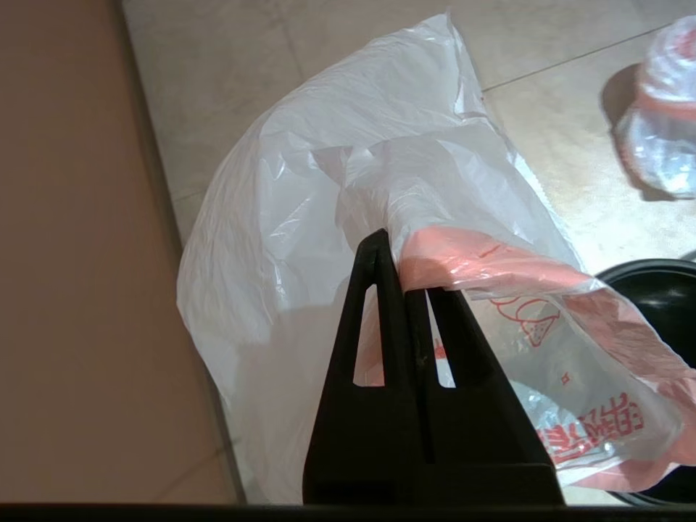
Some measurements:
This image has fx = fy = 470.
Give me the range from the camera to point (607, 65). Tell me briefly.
81.3 cm, roughly.
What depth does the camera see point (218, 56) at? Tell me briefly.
Point (218, 56) sits about 90.3 cm away.
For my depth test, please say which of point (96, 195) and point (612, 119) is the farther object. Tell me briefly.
Point (612, 119) is farther.
